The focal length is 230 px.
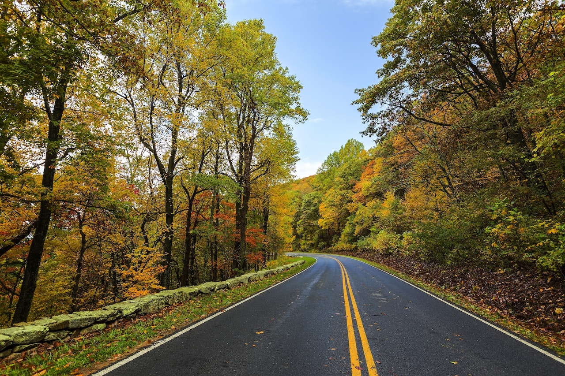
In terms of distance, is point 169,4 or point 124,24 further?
point 124,24

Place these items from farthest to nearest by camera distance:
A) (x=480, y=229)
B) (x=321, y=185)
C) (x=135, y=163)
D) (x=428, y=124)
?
(x=321, y=185), (x=428, y=124), (x=135, y=163), (x=480, y=229)

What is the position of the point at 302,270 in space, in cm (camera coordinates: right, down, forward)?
(156, 642, 1756)

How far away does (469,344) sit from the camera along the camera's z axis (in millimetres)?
4145

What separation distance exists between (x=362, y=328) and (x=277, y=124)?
12.6 m

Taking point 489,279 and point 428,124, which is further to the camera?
point 428,124

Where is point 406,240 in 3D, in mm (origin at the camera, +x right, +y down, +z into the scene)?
(9664, 4085, 17562)

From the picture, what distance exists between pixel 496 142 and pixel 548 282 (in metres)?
4.89

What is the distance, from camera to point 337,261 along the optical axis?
25.4 meters

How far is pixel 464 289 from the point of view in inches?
347

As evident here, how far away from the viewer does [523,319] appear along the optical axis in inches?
228

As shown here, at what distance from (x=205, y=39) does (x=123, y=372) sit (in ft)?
44.0

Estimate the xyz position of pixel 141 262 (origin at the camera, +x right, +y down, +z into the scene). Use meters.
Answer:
(-7.17, 3.77, 11.48)

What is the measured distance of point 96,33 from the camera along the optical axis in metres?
5.25

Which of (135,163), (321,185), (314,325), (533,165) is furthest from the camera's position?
(321,185)

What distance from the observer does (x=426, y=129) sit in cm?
1719

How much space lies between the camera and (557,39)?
6.48m

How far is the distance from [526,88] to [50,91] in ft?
40.0

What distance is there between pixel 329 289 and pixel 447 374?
6222mm

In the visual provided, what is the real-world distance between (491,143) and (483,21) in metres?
4.09

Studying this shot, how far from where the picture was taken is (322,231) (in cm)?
4984

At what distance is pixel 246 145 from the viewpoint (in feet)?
48.6

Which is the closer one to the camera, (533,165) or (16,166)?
(16,166)
